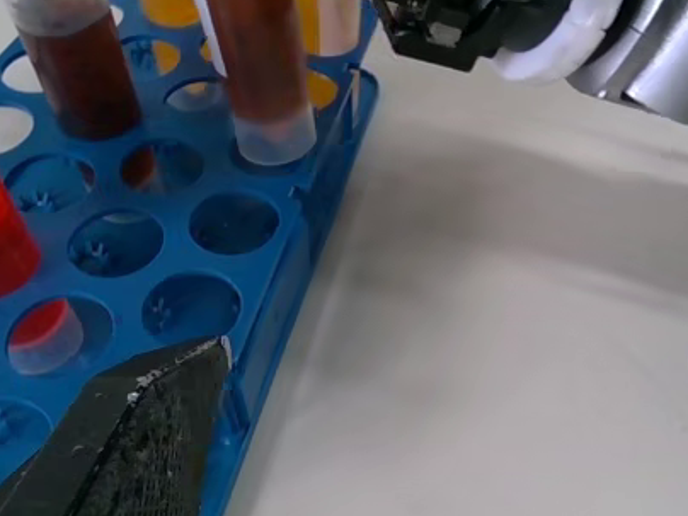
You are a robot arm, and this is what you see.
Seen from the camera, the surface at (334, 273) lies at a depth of 26.4 cm.
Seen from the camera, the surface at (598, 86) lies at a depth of 22.0 cm.
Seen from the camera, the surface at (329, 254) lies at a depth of 27.0 cm.
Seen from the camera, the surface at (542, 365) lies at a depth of 23.6 cm.
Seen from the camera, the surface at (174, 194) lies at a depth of 23.0 cm.
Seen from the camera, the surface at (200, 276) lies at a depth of 21.3 cm.
